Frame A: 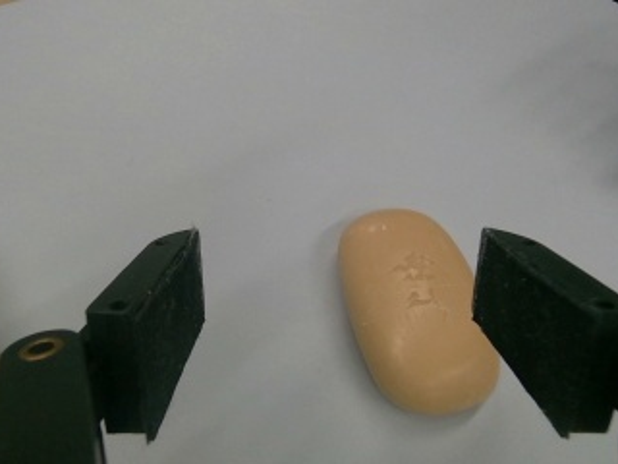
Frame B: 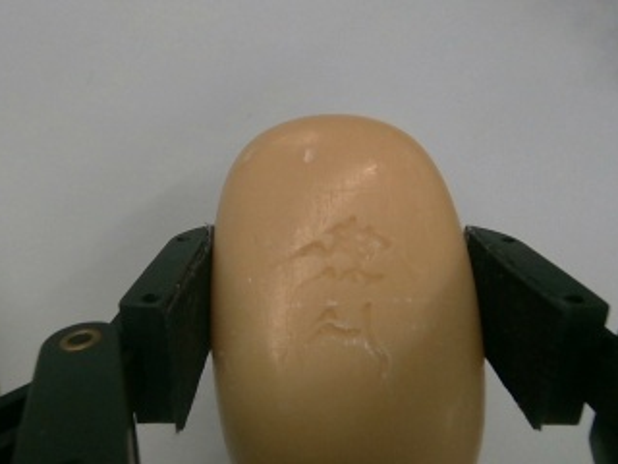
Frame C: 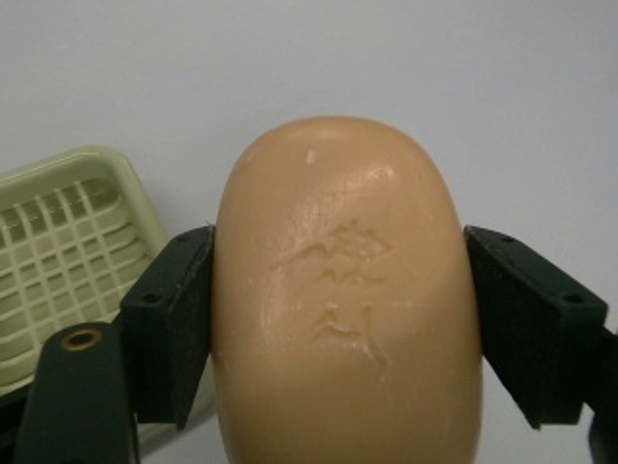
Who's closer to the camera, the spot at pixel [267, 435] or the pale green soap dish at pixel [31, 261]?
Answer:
The spot at pixel [267, 435]
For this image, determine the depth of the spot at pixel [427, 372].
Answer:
7.5 centimetres
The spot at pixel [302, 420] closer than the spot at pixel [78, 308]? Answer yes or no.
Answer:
Yes
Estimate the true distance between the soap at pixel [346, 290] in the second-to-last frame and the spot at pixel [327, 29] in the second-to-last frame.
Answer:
18.4 centimetres
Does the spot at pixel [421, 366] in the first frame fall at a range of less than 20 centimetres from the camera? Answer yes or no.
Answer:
Yes
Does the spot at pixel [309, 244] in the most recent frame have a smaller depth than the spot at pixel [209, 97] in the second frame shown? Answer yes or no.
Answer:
Yes
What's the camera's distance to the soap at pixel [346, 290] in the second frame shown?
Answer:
7.7 centimetres
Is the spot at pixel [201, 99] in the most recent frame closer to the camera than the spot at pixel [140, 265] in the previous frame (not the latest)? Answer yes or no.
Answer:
No
